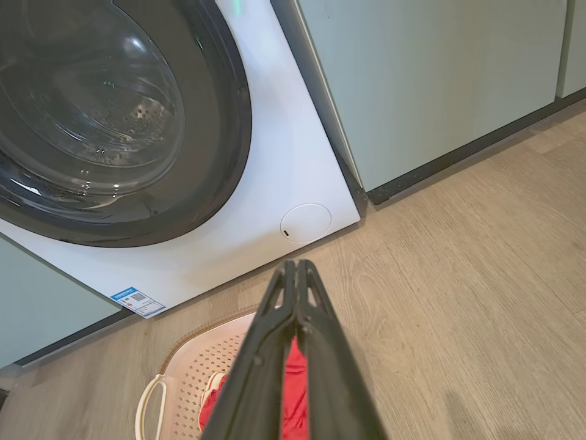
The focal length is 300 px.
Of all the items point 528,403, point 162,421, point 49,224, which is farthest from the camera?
point 49,224

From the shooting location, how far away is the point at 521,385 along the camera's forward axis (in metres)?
0.39

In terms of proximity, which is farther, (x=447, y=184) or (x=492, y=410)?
(x=447, y=184)

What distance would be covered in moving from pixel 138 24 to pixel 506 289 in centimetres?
65.4

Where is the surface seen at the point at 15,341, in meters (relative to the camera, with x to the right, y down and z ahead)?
(-0.728, 0.318, 0.750)

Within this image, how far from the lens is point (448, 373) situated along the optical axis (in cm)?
43.9

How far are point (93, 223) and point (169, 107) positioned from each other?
25.5 cm

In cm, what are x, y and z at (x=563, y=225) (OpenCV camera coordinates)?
(46.6, 0.9, 50.6)

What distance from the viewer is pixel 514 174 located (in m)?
0.62

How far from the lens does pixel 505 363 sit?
417mm

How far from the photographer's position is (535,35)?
50.7cm

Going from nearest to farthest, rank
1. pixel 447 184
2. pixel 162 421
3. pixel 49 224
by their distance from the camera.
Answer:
pixel 162 421
pixel 49 224
pixel 447 184

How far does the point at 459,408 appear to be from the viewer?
40.5 centimetres

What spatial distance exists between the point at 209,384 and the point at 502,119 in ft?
2.51

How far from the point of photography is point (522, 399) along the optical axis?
1.257ft

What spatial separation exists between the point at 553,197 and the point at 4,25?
89.3cm

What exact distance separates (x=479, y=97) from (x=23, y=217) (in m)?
0.84

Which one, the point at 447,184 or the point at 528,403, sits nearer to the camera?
the point at 528,403

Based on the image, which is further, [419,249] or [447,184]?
[447,184]

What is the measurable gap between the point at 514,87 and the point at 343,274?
0.49 metres

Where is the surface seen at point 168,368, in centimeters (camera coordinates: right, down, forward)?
(-20.6, 24.6, 48.9)

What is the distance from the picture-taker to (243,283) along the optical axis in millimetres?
734

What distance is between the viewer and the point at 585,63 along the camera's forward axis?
22.01 inches
